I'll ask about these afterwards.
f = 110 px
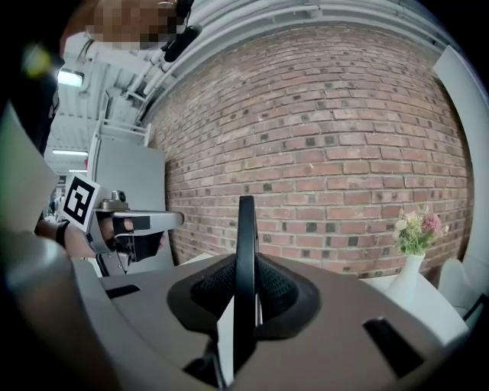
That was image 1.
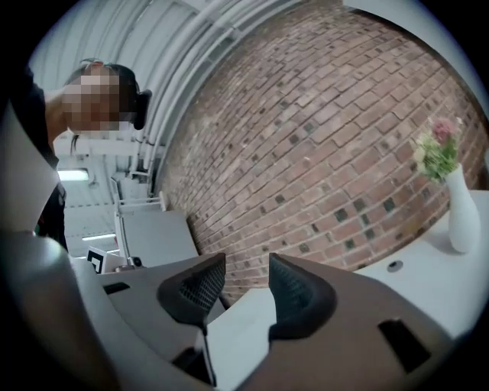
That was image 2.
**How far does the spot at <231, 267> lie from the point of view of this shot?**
73.8 centimeters

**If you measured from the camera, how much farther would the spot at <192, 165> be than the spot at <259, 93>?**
45.5 centimeters

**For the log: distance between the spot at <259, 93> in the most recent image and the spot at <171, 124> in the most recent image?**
134.6 centimeters

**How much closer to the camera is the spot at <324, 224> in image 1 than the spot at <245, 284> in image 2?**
25.6 centimeters

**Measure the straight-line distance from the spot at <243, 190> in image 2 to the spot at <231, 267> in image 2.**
55.2 centimeters

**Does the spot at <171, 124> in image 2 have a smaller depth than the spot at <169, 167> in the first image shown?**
no

